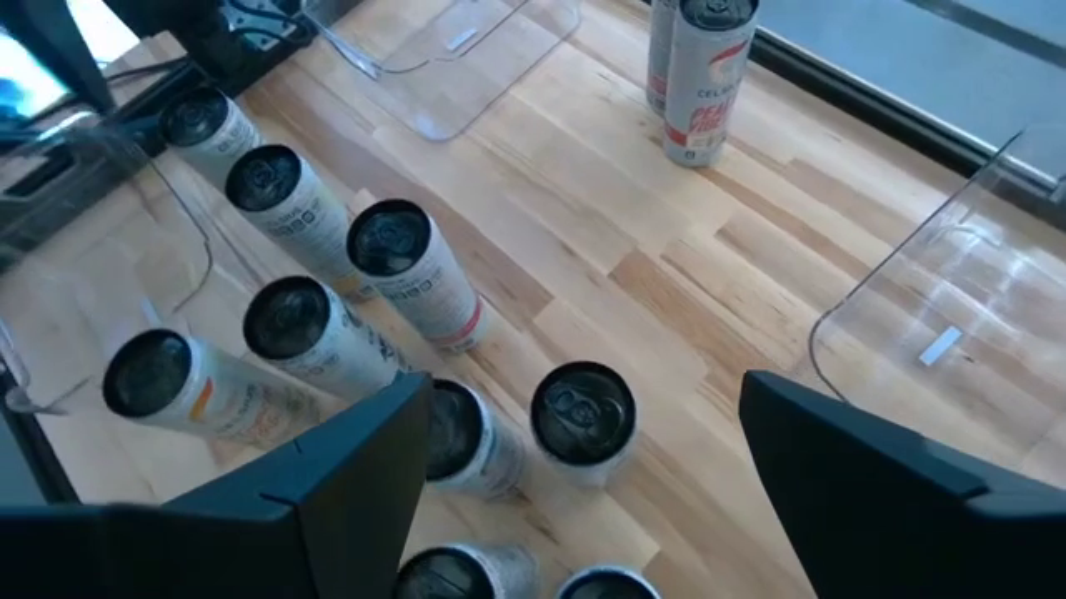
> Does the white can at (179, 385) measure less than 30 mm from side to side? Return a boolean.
False
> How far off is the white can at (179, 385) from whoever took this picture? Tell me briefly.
Seen from the camera, the white can at (179, 385) lies at a depth of 309 mm.
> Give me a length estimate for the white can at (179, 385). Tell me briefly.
At full length, the white can at (179, 385) measures close to 156 mm.
